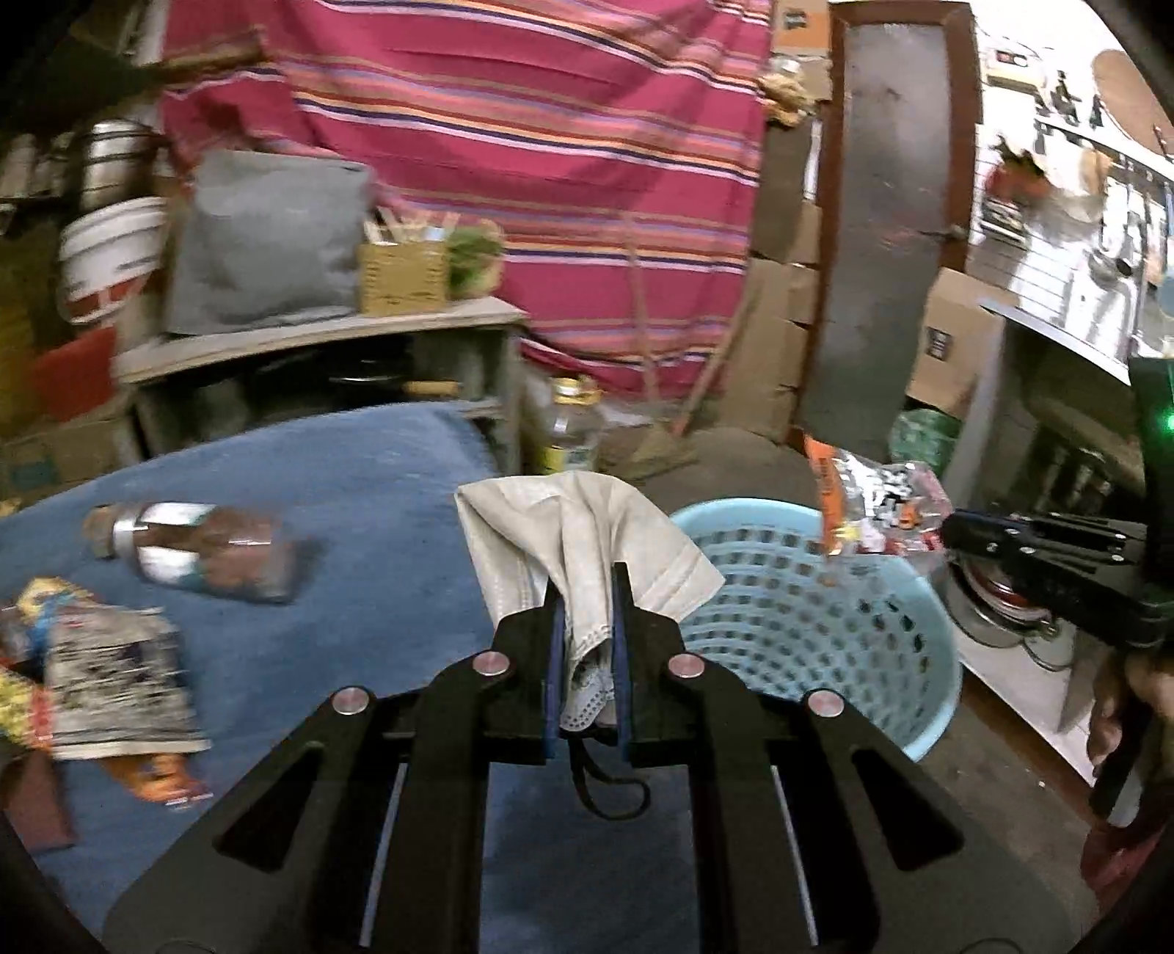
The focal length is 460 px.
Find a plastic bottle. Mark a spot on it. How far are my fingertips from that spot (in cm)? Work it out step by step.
Where the fingertips would meet: pixel (586, 586), depth ≈ 13.1 cm
Plastic bottle: pixel (572, 422), depth ≈ 114.7 cm
Ahead = object depth - fingertip depth = 114.7 - 13.1 = 101.6 cm
Right of the fingertips ≈ -3.6 cm
Down from the fingertips ≈ -15.0 cm
Distance = sqrt(ahead^2 + right^2 + down^2) = sqrt(101.6^2 + (-3.6)^2 + (-15.0)^2) = 102.8 cm
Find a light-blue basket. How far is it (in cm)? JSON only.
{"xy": [858, 627], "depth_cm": 32.7}
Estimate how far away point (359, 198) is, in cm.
62.0
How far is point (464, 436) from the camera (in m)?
0.454
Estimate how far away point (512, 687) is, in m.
0.074
